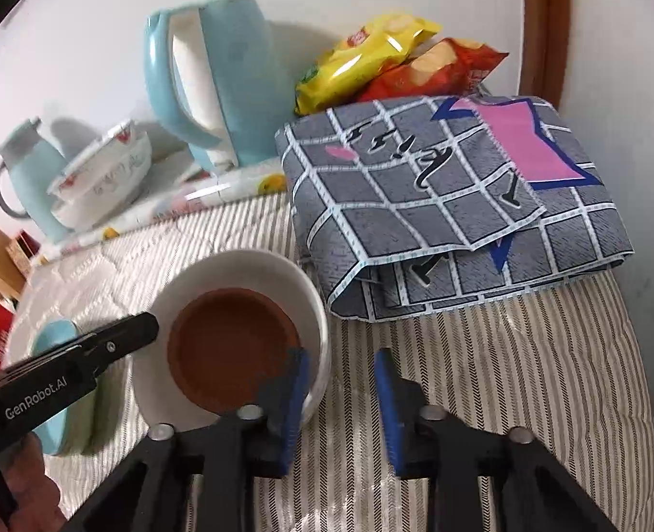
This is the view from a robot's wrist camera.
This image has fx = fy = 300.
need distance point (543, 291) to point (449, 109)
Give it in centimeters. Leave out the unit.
15.6

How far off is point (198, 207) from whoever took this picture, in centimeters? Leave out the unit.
28.7

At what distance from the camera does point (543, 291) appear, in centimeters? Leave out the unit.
17.2

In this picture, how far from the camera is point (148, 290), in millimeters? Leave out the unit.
256

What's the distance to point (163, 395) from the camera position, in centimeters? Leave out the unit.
14.0

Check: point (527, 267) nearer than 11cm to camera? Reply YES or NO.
NO

